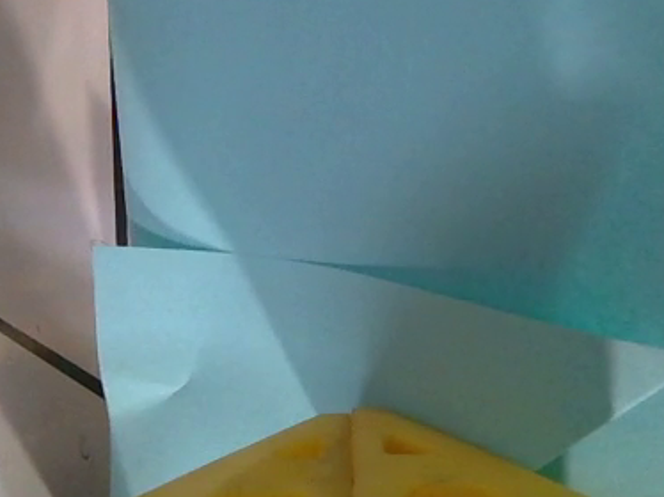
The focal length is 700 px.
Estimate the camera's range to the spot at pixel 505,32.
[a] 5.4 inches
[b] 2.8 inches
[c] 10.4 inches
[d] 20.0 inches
b
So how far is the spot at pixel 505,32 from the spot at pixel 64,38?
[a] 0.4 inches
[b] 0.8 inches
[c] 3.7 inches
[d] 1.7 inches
c
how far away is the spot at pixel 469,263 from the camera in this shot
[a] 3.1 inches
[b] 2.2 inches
a
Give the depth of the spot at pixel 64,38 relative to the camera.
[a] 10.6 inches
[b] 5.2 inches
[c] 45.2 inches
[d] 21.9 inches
b
